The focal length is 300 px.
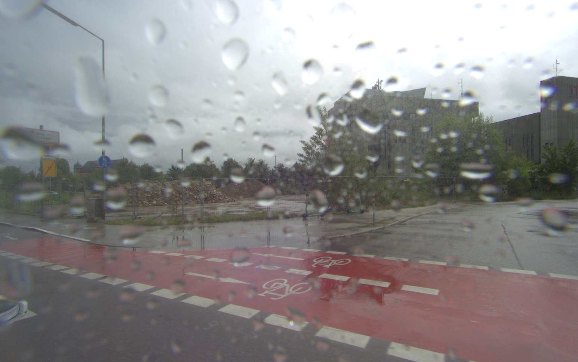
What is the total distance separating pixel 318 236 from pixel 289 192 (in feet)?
133

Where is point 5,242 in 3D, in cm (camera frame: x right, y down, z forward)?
(-860, 164, 897)

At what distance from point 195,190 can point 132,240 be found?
21.6m

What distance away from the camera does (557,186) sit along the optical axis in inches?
1144

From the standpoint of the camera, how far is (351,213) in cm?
1700

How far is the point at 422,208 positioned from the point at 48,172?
22346 mm

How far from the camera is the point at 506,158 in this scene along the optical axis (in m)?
28.2

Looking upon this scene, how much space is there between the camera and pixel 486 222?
1228 cm

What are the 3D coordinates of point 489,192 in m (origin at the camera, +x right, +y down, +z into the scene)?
(18.46, 0.50, 27.20)

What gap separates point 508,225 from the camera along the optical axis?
443 inches

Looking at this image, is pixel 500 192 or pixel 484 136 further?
pixel 484 136

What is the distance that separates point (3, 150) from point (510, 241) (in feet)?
77.3

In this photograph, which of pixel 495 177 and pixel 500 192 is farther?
pixel 495 177

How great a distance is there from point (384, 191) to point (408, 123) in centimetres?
6444

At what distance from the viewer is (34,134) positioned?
56.0 ft

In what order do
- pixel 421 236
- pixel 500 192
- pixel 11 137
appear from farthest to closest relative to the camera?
pixel 500 192 > pixel 11 137 > pixel 421 236

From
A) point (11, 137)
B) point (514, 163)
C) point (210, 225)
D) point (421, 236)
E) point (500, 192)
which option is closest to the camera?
point (421, 236)

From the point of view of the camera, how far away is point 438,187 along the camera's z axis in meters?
29.7

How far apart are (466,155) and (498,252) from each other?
2718 centimetres

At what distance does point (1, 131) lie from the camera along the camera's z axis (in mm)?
16187

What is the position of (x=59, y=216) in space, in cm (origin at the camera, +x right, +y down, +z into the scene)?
(-1277, 162, 1641)

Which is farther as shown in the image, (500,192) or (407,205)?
(500,192)

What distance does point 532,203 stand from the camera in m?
23.5
